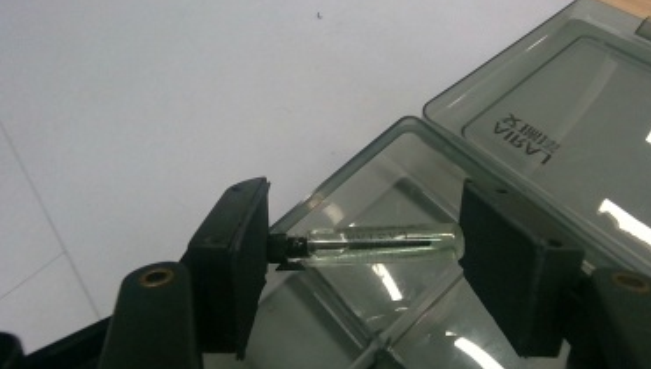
**Which is further into the scene, point [34, 60] or point [372, 137]?**
Point [34, 60]

**Depth to point [515, 218], please.**
Roughly 7.4 centimeters

**need distance point [97, 331] to point [585, 310]**
Roughly 8.1 centimeters

**point [585, 310] further from lens than point [302, 315]
True or false?**
False

